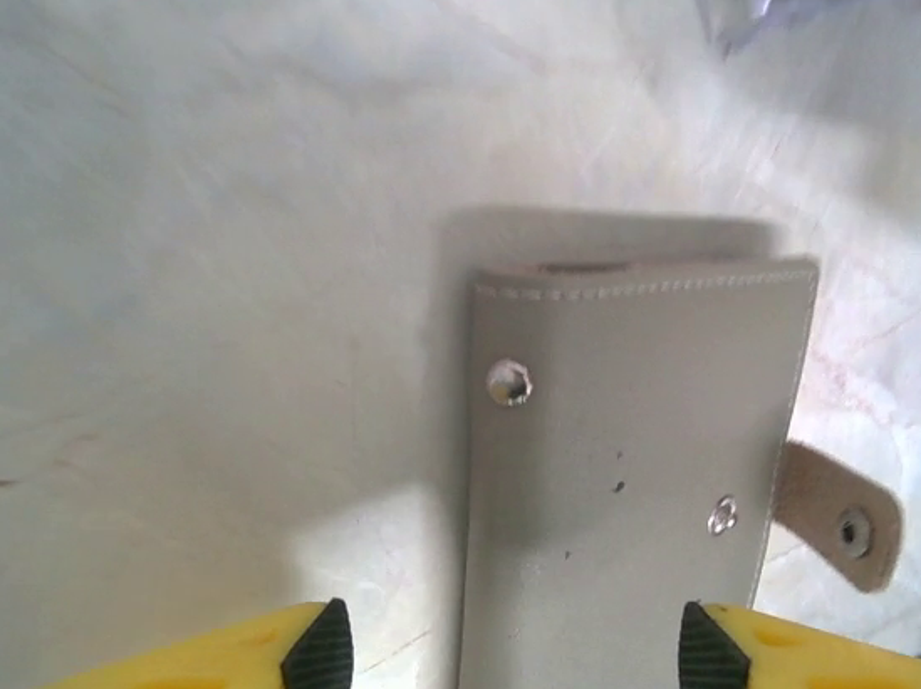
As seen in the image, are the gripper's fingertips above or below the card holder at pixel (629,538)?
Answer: below
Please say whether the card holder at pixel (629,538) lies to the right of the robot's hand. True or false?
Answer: true
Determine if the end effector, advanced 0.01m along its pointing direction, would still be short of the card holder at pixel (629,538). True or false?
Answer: true
